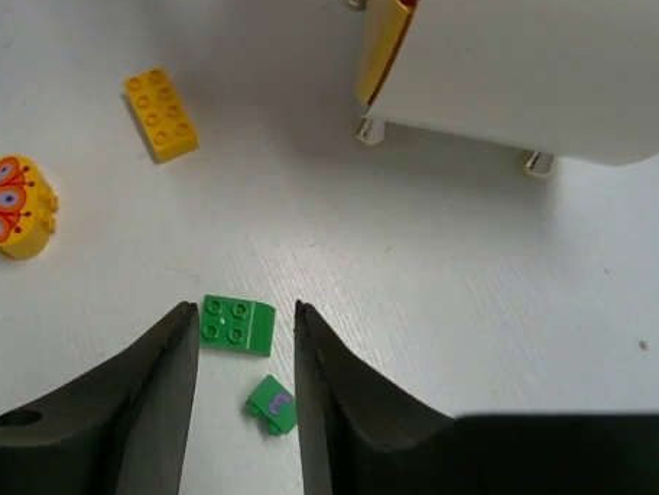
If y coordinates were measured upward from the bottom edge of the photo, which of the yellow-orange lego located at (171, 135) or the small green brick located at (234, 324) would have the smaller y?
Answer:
the small green brick
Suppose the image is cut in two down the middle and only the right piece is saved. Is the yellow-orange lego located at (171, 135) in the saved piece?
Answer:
no
